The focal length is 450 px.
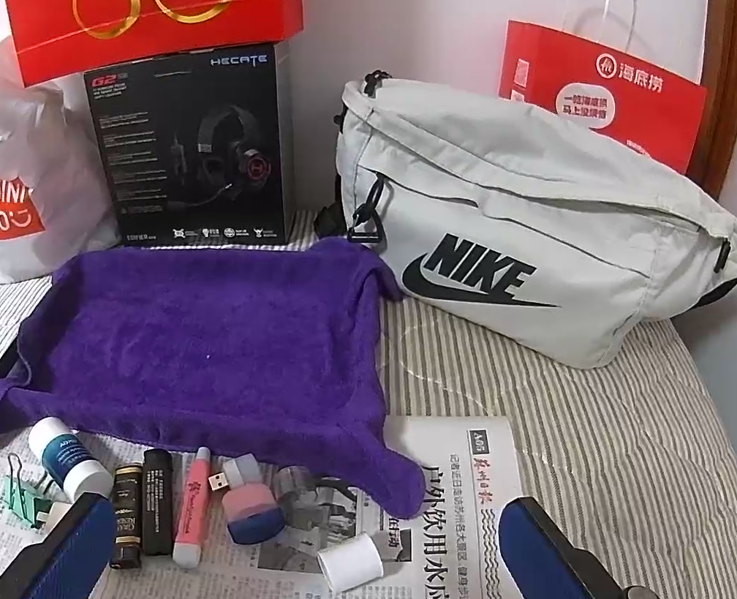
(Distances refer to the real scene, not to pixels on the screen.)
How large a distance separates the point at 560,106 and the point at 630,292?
8.14 inches

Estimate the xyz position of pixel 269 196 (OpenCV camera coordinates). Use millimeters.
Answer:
(-105, -115, 477)

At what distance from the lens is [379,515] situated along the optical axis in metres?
0.269

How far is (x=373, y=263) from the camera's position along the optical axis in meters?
0.412

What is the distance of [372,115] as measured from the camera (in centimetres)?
36.9

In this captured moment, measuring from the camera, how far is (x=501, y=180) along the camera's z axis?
378 millimetres

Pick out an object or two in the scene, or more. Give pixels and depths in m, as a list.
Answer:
- pink stick [191,510]: 0.248 m
- small white roll [352,561]: 0.219 m
- striped bedcover [556,398]: 0.359 m
- red paper bag [599,99]: 0.397 m
- binder clip [25,501]: 0.226 m

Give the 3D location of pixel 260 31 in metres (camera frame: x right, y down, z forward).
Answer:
(-0.088, -0.250, 0.354)

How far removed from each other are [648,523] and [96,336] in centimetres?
51.2

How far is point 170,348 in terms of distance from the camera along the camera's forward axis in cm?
37.0

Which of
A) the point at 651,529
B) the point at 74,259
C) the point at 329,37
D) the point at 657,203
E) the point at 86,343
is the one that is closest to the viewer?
the point at 651,529

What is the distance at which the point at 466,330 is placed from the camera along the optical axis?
421 millimetres

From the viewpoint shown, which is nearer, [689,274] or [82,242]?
[689,274]

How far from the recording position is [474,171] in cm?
38.5

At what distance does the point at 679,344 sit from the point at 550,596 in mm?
486

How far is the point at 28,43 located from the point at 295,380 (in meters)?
0.469

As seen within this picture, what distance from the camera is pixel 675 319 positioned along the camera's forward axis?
47.5 cm

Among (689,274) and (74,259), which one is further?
(74,259)
